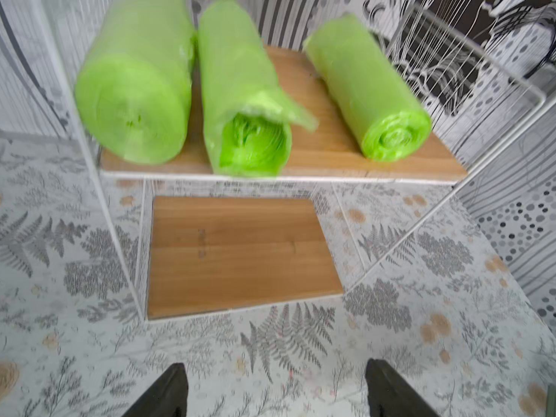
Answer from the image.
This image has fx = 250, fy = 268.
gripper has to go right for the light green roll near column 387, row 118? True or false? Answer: True
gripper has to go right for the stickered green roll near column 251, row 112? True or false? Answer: False
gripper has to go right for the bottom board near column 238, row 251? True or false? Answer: False
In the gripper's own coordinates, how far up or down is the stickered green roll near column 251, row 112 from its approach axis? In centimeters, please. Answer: Up by 7.9 cm
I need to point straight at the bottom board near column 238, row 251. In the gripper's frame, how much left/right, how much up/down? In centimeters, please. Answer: Left by 5.6 cm / down by 12.5 cm
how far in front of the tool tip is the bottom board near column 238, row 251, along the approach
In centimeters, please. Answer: Around 27.9 cm
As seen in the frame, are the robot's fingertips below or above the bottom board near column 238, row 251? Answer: Below
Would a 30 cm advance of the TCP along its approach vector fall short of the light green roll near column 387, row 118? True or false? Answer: False
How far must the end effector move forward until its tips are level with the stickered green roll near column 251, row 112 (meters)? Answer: Around 0.067 m
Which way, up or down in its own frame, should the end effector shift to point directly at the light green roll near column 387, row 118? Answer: Up
